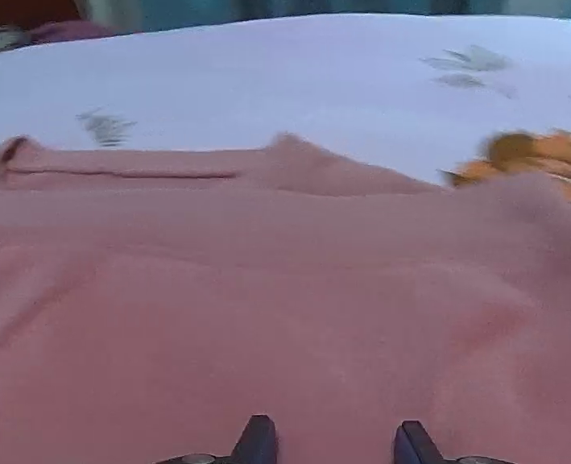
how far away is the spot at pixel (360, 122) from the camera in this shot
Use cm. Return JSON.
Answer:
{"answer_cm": 31.4}
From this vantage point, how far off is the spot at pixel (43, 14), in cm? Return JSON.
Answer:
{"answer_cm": 145.4}
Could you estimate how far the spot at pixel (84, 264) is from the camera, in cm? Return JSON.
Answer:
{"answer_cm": 23.4}
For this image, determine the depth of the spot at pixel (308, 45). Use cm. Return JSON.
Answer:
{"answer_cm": 41.1}
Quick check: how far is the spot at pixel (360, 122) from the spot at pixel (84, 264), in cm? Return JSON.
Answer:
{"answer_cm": 16.1}
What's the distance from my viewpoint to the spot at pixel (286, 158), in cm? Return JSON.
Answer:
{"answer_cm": 28.3}
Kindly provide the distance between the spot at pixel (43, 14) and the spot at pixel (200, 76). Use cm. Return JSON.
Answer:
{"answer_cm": 131.4}
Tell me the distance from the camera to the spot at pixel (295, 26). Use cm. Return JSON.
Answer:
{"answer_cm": 44.5}
